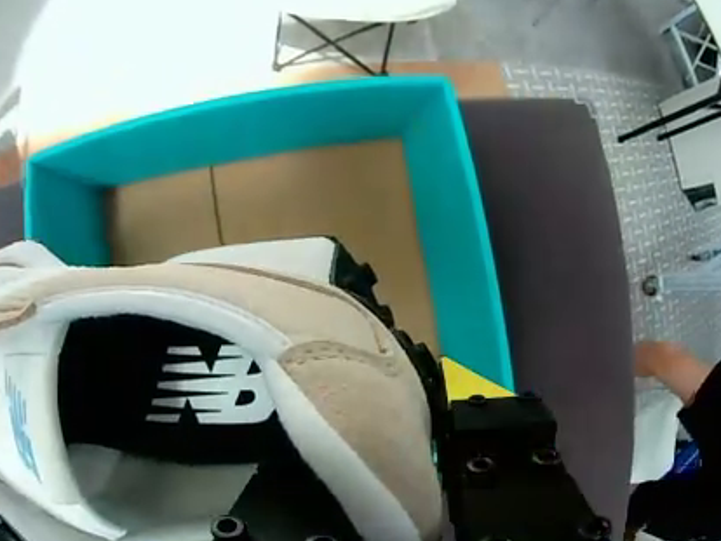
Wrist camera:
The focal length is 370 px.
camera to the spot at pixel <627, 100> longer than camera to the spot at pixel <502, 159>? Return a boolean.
True

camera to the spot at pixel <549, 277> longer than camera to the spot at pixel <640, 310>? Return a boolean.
False

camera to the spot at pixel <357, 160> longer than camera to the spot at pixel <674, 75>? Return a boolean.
False

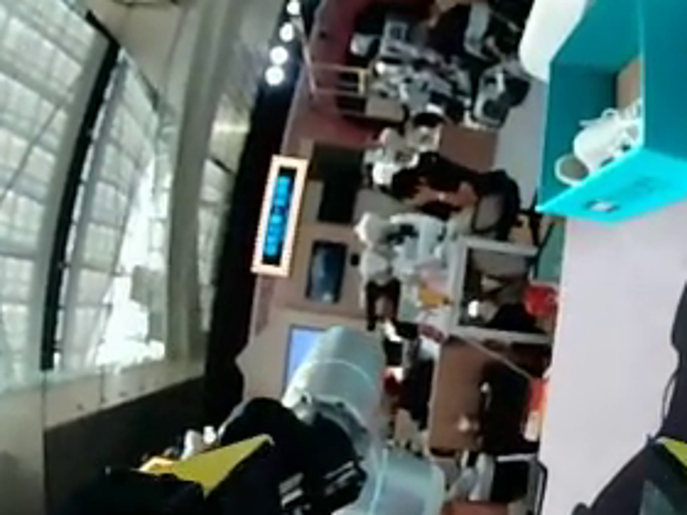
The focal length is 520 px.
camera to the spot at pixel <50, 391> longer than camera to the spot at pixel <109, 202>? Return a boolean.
False

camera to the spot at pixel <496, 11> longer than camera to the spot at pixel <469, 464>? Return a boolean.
True

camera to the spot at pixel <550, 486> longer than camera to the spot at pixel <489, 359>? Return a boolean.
False

